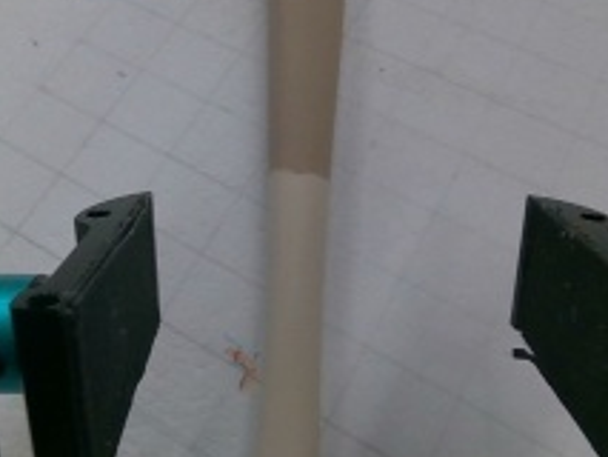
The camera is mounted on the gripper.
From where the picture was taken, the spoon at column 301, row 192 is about 165mm away.
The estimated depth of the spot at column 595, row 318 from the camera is 83mm.
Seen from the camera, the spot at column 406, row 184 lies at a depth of 166mm.
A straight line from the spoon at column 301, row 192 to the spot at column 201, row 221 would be 27mm long.
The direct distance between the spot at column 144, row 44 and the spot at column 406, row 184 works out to 90mm.
